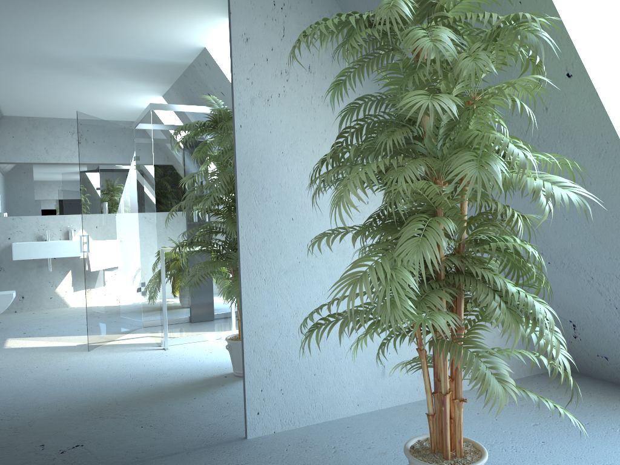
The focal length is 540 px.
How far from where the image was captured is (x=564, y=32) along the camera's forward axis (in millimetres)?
2017

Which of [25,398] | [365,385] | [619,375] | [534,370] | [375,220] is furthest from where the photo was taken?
[534,370]

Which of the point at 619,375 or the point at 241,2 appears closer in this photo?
the point at 241,2

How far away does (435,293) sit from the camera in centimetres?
165

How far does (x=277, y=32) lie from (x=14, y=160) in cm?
136

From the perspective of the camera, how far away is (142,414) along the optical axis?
245 centimetres

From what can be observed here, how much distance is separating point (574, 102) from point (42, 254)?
2.29 metres

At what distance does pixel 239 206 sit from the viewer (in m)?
2.62

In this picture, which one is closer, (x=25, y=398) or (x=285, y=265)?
(x=25, y=398)

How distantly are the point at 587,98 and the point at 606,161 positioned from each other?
30 centimetres

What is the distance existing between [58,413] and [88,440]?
0.59 feet

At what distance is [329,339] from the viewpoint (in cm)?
285

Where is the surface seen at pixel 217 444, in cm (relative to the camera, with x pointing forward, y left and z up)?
(260, 45, -103)

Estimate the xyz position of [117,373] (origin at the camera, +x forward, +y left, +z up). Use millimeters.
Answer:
(2399, 859, -632)

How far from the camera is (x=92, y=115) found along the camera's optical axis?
234 cm

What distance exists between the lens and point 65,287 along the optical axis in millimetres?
2302

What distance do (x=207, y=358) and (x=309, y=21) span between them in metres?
1.78

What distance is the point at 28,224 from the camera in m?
2.24

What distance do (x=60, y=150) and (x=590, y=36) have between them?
219cm

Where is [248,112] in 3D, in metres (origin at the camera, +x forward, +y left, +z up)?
(2.64, 0.30, 0.59)

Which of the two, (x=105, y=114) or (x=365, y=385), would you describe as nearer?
(x=105, y=114)

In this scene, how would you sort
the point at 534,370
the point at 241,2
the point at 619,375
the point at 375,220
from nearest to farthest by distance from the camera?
the point at 375,220
the point at 241,2
the point at 619,375
the point at 534,370

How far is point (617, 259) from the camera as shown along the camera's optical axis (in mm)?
2584
